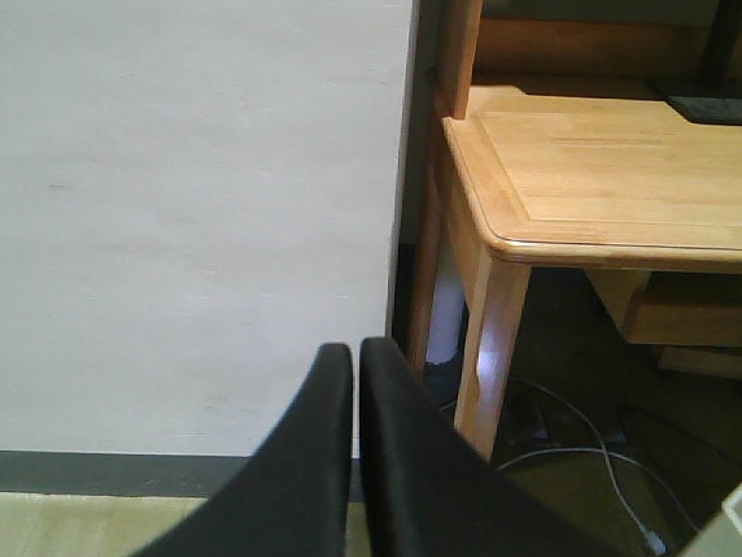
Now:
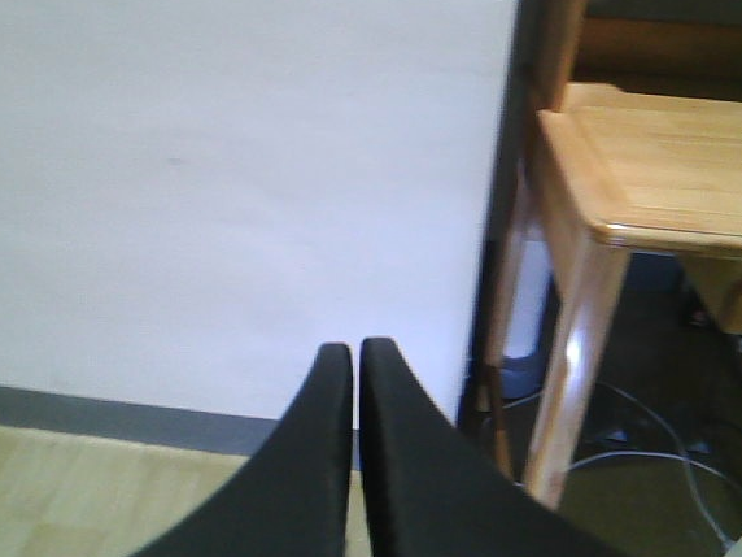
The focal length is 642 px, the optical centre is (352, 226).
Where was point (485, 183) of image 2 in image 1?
[392, 194]
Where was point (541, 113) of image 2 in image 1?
[445, 121]
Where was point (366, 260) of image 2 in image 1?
[274, 279]
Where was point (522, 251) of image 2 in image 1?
[437, 256]
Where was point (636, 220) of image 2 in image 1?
[534, 234]
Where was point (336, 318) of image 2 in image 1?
[248, 344]
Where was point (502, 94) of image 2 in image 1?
[403, 102]
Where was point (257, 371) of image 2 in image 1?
[165, 404]
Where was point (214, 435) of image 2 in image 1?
[123, 474]
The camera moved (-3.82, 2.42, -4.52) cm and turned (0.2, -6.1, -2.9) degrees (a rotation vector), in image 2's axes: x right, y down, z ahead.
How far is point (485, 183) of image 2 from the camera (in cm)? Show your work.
Match in image 1: (392, 194)
Lens distortion: small
Without the rotation = (392, 194) rotated by (-0.2, 6.1, 2.9) degrees = (463, 200)
Shift in x = 463 - 485 = -22 px
Pixels from centre = 463 - 352 = 111 px
Depth = (focal length × move right - pixels from centre × move ahead) / shift = (642 × (-3.82) - 111 × (-4.52)) / (-22) = (-2452.44 - (-501.72)) / (-22) = -1950.72 / (-22) = 88.7 cm
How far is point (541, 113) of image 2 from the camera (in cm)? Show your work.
Match in image 1: (445, 121)
Lens distortion: small
Without the rotation = (445, 121) rotated by (-0.2, 6.1, 2.9) degrees = (521, 128)
Shift in x = 521 - 541 = -20 px
Pixels from centre = 521 - 352 = 169 px
Depth = (focal length × move right - pixels from centre × move ahead) / shift = (642 × (-3.82) - 169 × (-4.52)) / (-20) = (-2452.44 - (-763.88)) / (-20) = -1688.56 / (-20) = 84.4 cm
